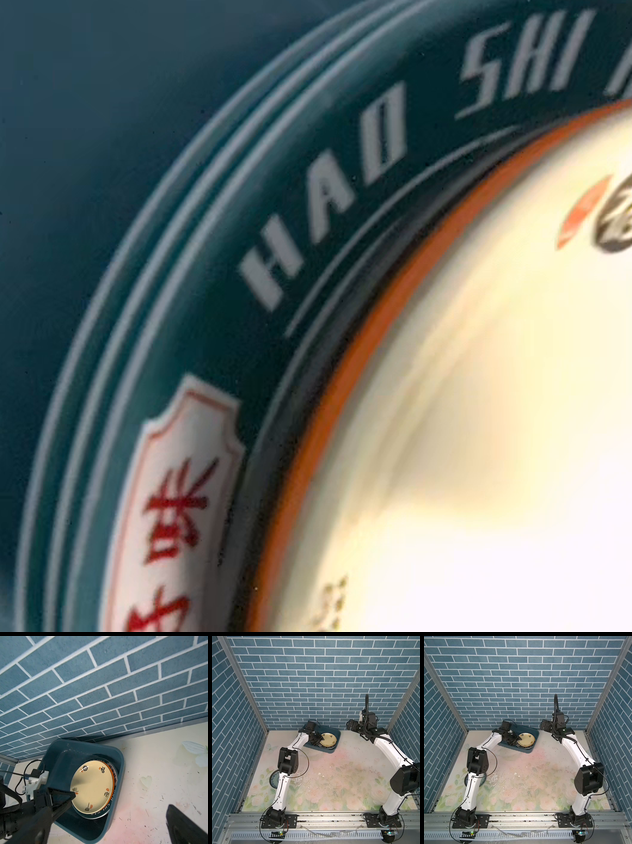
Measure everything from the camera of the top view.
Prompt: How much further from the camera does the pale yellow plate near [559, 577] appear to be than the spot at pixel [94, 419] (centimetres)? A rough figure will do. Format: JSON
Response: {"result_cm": 4}

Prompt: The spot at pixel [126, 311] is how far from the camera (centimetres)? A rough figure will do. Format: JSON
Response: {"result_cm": 9}

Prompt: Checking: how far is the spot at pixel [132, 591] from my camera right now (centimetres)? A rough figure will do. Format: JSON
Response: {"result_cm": 9}

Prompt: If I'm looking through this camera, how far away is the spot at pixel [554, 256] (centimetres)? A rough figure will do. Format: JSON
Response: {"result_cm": 10}

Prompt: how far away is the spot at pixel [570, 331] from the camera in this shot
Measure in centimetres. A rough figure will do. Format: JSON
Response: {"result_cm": 12}

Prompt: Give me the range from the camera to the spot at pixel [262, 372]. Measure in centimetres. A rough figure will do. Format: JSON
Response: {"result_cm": 10}

